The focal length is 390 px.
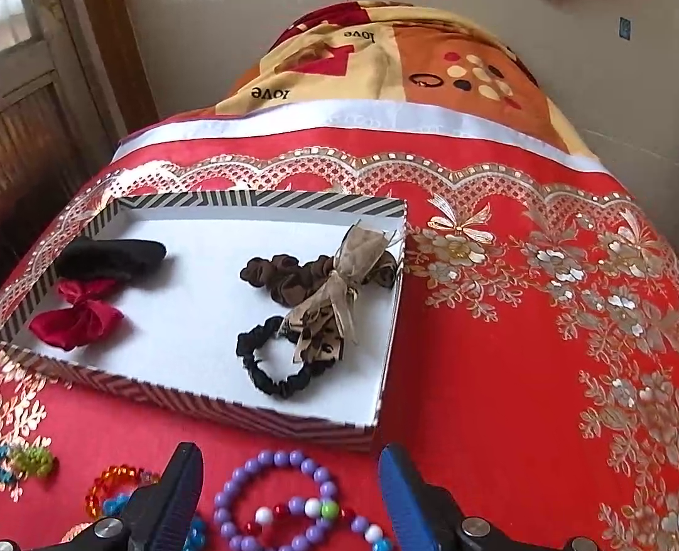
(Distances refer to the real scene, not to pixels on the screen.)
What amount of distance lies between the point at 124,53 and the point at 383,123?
2.062ft

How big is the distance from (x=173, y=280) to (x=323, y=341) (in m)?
0.166

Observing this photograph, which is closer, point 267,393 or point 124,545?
point 124,545

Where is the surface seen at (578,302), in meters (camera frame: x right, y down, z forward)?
(0.215, 0.013, 0.301)

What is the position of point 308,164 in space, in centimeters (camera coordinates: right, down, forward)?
(-3.2, -12.6, 42.3)

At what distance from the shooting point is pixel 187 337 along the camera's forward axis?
0.904 feet

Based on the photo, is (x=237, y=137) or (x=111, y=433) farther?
(x=237, y=137)

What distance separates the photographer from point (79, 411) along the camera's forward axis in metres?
0.226

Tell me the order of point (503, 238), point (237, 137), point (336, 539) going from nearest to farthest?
point (336, 539) → point (503, 238) → point (237, 137)

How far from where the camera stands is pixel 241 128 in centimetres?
48.2

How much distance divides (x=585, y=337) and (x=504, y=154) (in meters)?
0.242

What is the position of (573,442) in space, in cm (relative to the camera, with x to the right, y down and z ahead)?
(16.0, 9.8, 20.5)

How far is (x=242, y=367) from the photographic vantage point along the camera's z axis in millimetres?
253

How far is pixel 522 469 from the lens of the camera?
7.65 inches

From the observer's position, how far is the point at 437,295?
0.306 metres

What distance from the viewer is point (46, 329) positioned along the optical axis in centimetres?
24.0

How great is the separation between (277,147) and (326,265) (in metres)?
0.225

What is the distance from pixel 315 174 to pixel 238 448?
302 millimetres

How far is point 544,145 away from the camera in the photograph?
439mm

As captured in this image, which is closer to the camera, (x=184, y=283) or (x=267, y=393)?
(x=267, y=393)

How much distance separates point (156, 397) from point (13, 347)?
152 millimetres

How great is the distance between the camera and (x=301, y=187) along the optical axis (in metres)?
0.413

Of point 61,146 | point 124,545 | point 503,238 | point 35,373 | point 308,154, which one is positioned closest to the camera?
point 124,545
